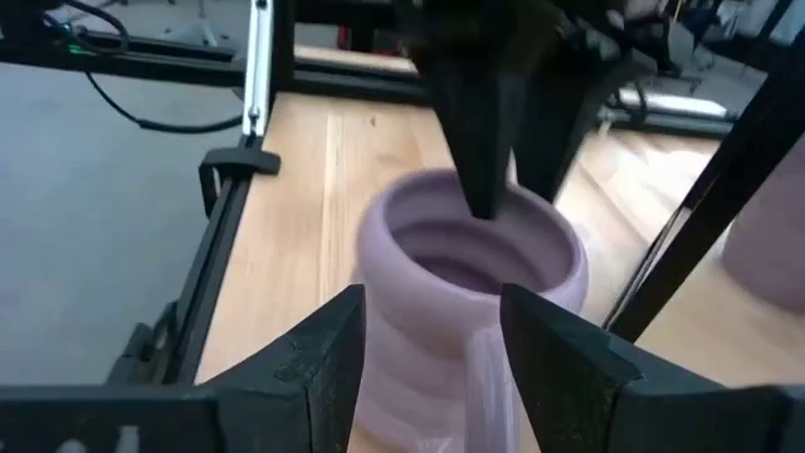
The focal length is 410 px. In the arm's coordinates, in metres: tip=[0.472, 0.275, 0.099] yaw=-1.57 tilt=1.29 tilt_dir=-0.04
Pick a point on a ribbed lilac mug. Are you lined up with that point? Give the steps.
Ribbed lilac mug: pixel (440, 257)
Where the gripper would land, going straight down: (428, 333)
Gap right in the picture ≈ 0.014 m
Gap up in the picture ≈ 0.065 m
Picture right, in the arm's axes = (cos(yaw), sin(yaw)) = (cos(-1.57), sin(-1.57)) = (0.001, -1.000)
Picture up, in the arm's axes = (-sin(yaw), cos(yaw)) = (1.000, 0.001)
Move = gap right × picture right + gap up × picture up = 0.014 × (0.001, -1.000) + 0.065 × (1.000, 0.001) = (0.065, -0.014) m
Target = tip + move = (0.472, 0.275) + (0.065, -0.014) = (0.537, 0.261) m
Distance to move = √(0.065² + (-0.014)²) = 0.066 m
Lined up (within 0.02 m)? 0.066 ≥ 0.02, so no
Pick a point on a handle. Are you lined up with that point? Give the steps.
Handle: pixel (493, 397)
Where the gripper would land, going straight down: (428, 333)
Gap right in the picture ≈ 0.018 m
Gap up in the picture ≈ -0.016 m
Picture right, in the arm's axes = (cos(yaw), sin(yaw)) = (cos(-1.57), sin(-1.57)) = (0.001, -1.000)
Picture up, in the arm's axes = (-sin(yaw), cos(yaw)) = (1.000, 0.001)
Move = gap right × picture right + gap up × picture up = 0.018 × (0.001, -1.000) + (-0.016) × (1.000, 0.001) = (-0.016, -0.018) m
Target = tip + move = (0.472, 0.275) + (-0.016, -0.018) = (0.456, 0.257) m
Distance to move = √((-0.016)² + (-0.018)²) = 0.024 m
Lined up (within 0.02 m)? 0.024 ≥ 0.02, so no
